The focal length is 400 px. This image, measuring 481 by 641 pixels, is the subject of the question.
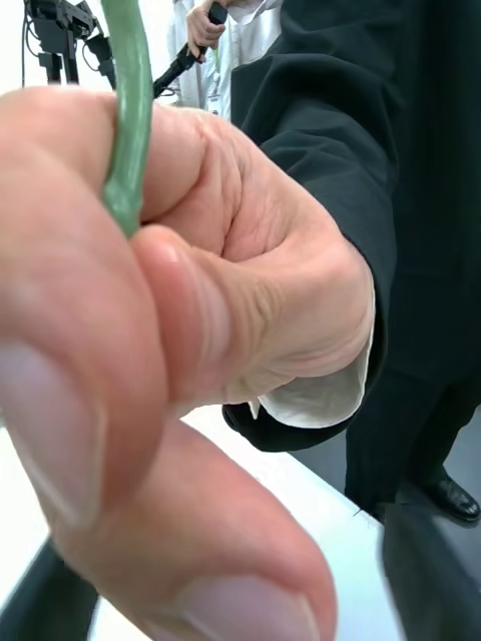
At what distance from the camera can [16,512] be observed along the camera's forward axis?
18.29 inches

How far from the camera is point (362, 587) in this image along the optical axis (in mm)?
384

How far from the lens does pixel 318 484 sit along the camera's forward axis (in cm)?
48.7

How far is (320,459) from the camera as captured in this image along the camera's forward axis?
1405 mm

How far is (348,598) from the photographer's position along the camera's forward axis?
1.236ft

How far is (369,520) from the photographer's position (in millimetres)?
443

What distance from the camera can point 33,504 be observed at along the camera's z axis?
18.61 inches

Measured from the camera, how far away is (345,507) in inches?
18.08

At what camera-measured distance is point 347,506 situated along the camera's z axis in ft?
1.510
